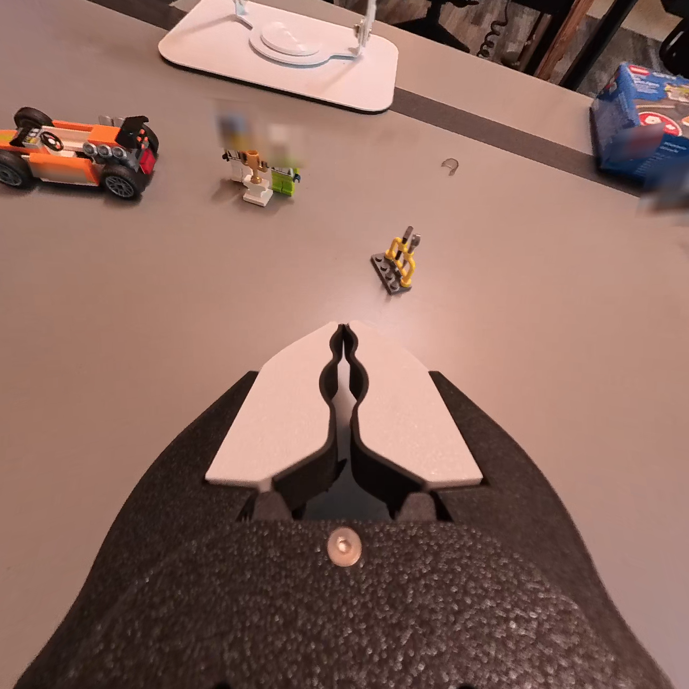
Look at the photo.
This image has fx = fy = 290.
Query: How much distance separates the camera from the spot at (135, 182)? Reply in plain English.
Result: 0.185 m, roughly.
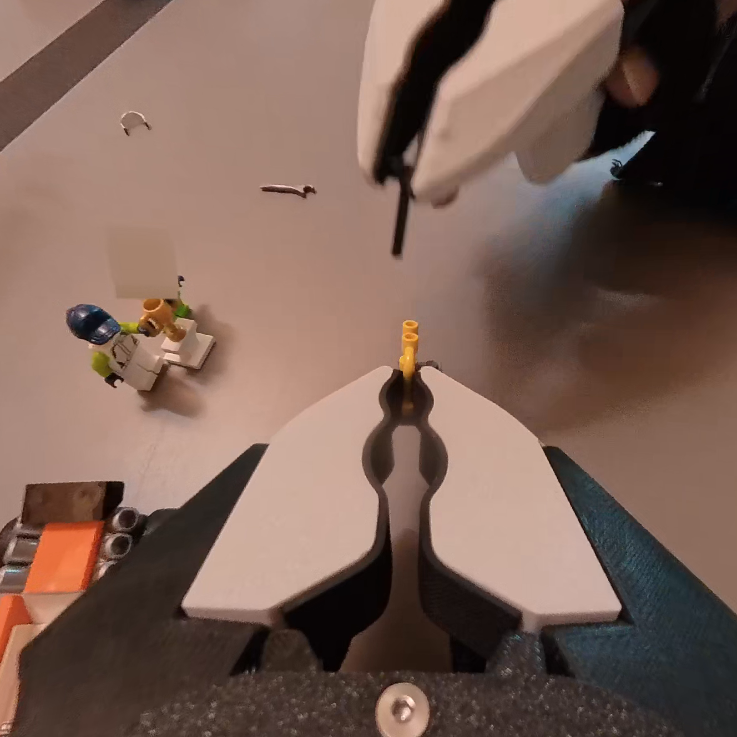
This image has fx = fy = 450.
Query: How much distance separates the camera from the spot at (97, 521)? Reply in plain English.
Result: 0.140 m, roughly.
